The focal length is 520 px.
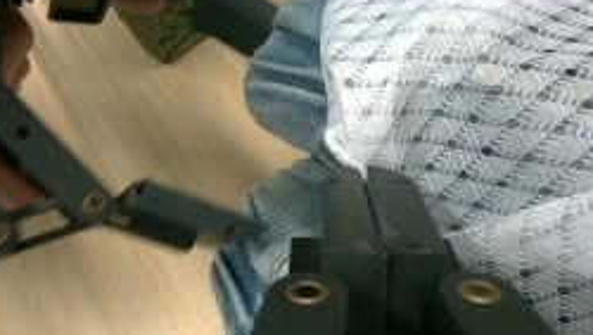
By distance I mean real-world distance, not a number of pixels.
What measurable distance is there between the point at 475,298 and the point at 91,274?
0.212m

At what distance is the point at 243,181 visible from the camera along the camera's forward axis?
0.241 m

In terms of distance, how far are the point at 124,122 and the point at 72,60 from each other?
2.49 inches

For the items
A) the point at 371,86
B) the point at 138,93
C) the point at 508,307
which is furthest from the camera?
the point at 138,93

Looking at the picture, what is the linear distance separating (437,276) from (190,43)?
0.236 metres

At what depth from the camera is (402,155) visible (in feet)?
0.356

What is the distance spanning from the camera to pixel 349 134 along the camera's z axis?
107mm

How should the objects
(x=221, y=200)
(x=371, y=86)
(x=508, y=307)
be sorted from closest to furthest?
(x=508, y=307)
(x=371, y=86)
(x=221, y=200)

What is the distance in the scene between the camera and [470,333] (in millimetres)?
59

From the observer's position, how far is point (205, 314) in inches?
8.54

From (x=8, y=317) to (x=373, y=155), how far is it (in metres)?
0.212

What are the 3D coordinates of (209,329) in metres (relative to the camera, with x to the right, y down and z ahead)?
(-0.035, 0.067, 0.214)

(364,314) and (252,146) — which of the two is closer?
(364,314)

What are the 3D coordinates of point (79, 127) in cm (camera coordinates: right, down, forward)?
(-11.6, -2.2, 28.2)

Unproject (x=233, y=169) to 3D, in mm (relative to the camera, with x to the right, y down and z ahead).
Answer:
(-29, 1, 245)

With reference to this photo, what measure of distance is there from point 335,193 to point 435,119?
28 mm

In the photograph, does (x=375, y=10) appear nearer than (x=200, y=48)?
Yes

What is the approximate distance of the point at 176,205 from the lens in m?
0.152

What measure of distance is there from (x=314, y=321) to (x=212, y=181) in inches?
7.34

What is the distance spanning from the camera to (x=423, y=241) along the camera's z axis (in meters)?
0.076

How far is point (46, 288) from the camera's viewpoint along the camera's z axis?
0.797 ft

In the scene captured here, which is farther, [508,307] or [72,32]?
[72,32]

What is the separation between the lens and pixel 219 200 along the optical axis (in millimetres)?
240
